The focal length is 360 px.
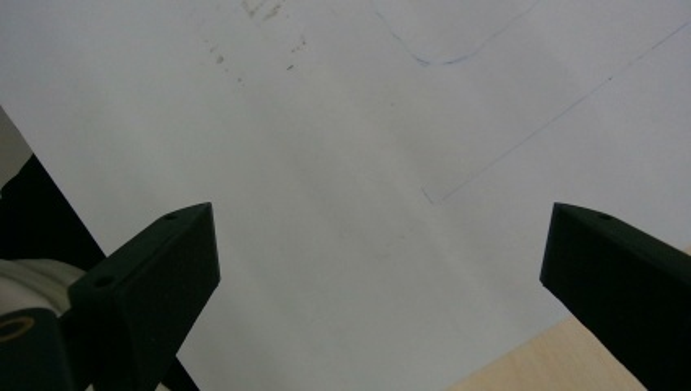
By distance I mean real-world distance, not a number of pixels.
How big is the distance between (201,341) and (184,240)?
10.51 inches

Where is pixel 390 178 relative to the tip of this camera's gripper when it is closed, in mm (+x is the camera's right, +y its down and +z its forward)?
(26, -20, 164)

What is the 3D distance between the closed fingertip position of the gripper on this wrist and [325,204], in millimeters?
173

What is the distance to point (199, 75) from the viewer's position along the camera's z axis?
0.955ft

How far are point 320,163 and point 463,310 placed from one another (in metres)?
0.16

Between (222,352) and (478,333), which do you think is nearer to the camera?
(478,333)

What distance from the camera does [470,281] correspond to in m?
0.27

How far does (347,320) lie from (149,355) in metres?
0.24

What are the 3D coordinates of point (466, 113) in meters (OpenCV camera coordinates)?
(0.092, -0.062, 0.267)

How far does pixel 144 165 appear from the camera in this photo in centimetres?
30.0

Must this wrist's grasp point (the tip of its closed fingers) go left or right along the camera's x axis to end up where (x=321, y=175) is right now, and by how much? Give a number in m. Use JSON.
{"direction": "left", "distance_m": 0.027}

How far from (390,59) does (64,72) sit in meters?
0.28

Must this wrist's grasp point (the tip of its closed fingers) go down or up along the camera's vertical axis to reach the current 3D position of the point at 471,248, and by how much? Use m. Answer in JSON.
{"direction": "down", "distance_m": 0.034}

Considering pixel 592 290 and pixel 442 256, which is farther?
pixel 442 256

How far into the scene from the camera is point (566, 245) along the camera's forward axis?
8.7cm

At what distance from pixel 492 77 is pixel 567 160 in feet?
0.27

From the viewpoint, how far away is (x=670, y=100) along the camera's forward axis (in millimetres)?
250

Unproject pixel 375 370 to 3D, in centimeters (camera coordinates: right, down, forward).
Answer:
(2.5, 14.1, 28.4)

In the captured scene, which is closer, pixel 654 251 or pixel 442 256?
pixel 654 251

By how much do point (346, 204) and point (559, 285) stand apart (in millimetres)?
199

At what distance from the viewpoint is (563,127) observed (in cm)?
25.9

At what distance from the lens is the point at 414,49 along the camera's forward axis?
270mm

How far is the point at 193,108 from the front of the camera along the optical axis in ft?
0.96

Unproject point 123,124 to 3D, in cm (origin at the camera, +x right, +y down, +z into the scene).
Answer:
(-19.0, -6.0, 30.1)

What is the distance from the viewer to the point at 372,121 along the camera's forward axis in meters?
0.28
